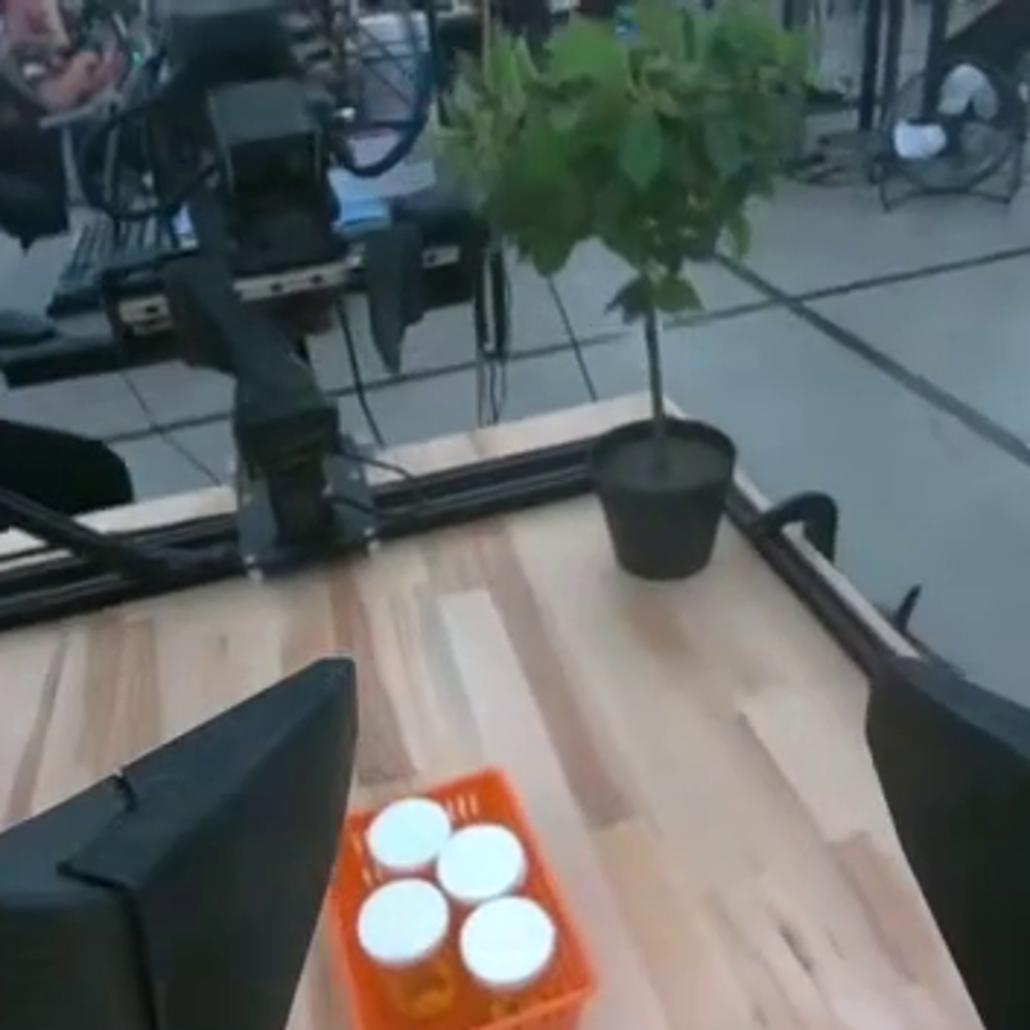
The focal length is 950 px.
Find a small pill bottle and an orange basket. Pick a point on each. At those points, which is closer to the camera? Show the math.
Small pill bottle: at (401, 929), depth: about 46.3 cm
Orange basket: at (479, 798), depth: about 55.4 cm
Compare the depths: 46.3 < 55.4
Closer to the camera: small pill bottle
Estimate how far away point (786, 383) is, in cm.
283.8
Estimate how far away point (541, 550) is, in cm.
83.7
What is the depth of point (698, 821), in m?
0.581
